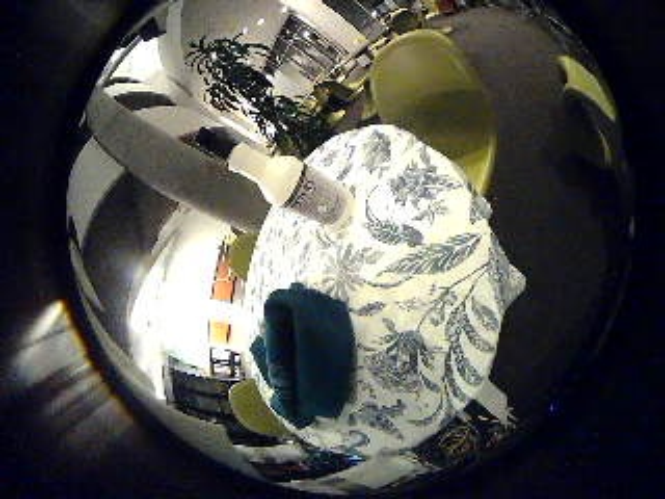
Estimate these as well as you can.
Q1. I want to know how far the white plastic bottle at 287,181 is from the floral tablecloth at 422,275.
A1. 8.1 in

